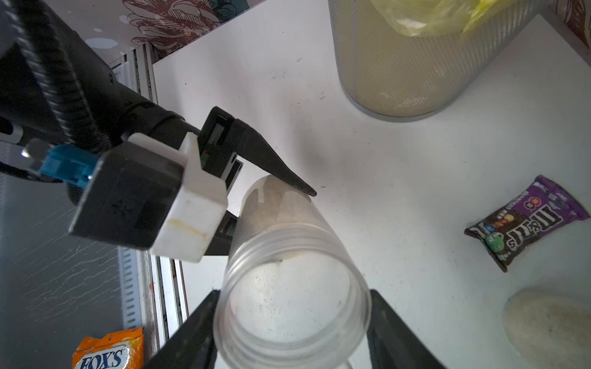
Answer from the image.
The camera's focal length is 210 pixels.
Right now, the purple candy packet at (538, 210) is 0.350 m from the gripper tips.
Looking down the gripper's axis, the fingertips are behind the yellow bag at (419, 18) by 0.133 m.
I need to move sideways to line up with the yellow bag at (419, 18), and the move is 0.095 m right.
From the wrist cam's viewpoint, getting the tool on the yellow bag at (419, 18) means going up.
